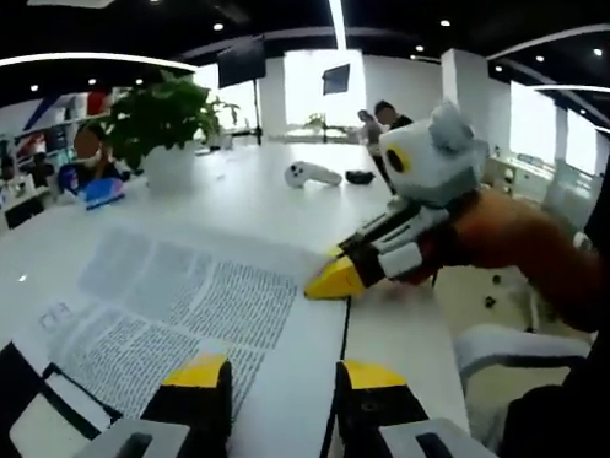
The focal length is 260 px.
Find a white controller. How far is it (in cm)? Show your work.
Position in the image: (298, 172)
Edge pixels: (285, 174), (338, 174)
Size in the image = 338 − 285 = 53 px
Real size ≈ 12.3 cm
Distance from the camera = focal length × real size ÷ size in the image = 260 × 12.3 ÷ 53 = 60.3 cm
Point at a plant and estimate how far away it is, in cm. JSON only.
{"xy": [162, 114], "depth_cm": 49.9}
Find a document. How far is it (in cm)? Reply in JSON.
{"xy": [165, 297], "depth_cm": 21.9}
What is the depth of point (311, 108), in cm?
445.7
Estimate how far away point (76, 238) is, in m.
0.406
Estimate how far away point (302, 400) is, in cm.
12.9
